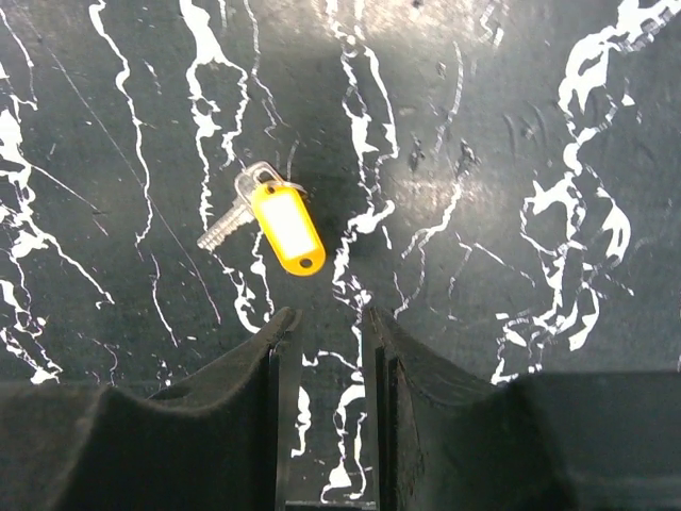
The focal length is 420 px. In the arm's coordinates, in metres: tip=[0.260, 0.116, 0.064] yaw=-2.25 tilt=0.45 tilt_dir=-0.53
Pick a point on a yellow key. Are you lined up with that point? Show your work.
Yellow key: pixel (280, 212)
Going straight down, the gripper lands at: (329, 247)
Error right in the picture ~ -0.021 m
Error up in the picture ~ 0.019 m
Picture right, in the arm's axes = (cos(yaw), sin(yaw)) = (cos(-2.25), sin(-2.25)) = (-0.628, -0.778)
Picture up, in the arm's axes = (-sin(yaw), cos(yaw)) = (0.778, -0.628)
Move = error right * picture right + error up * picture up = -0.021 * (-0.628, -0.778) + 0.019 * (0.778, -0.628) = (0.028, 0.004) m
Goal = tip + move = (0.260, 0.116) + (0.028, 0.004) = (0.288, 0.120) m
Distance to move = sqrt(0.028**2 + 0.004**2) = 0.028 m
Lined up (within 0.02 m)? 0.028 >= 0.02, so no
